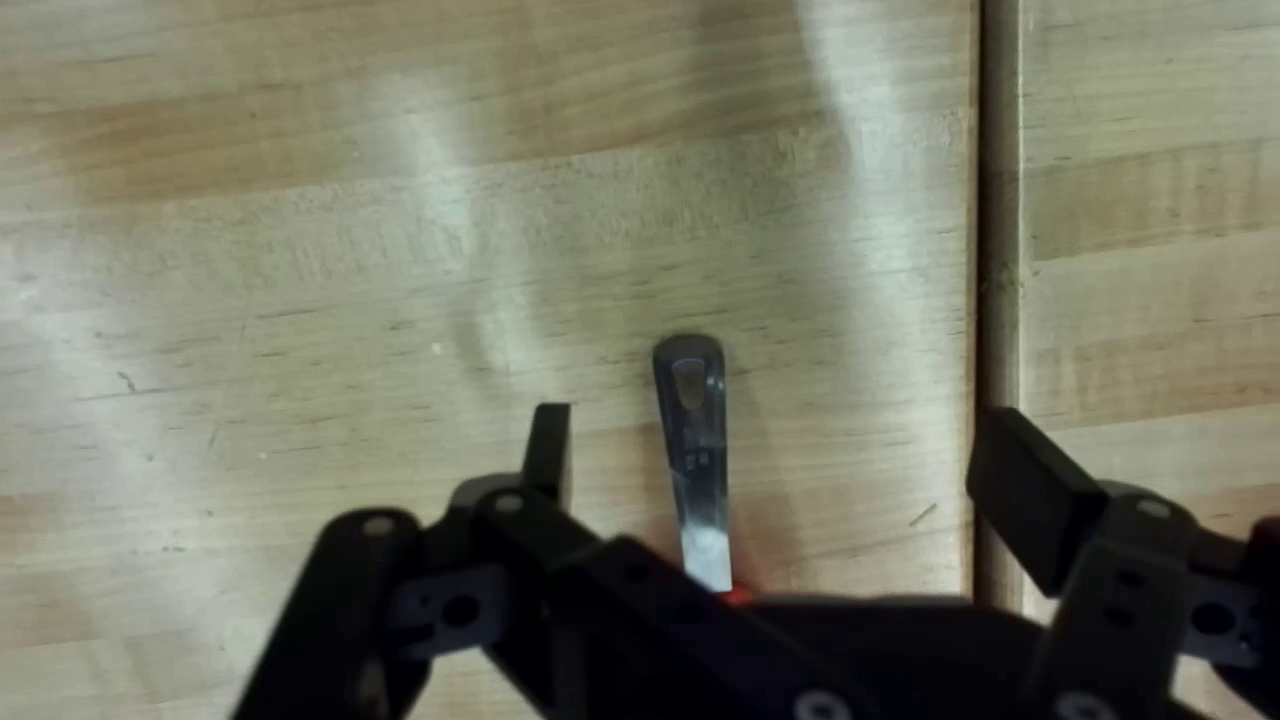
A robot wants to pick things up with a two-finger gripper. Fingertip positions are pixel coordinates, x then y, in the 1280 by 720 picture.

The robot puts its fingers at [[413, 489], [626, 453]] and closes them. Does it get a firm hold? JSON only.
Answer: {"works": false, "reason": "misses"}

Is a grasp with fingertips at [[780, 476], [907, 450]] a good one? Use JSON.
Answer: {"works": false, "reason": "misses"}

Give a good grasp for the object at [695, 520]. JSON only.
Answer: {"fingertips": [[623, 447], [761, 447]]}

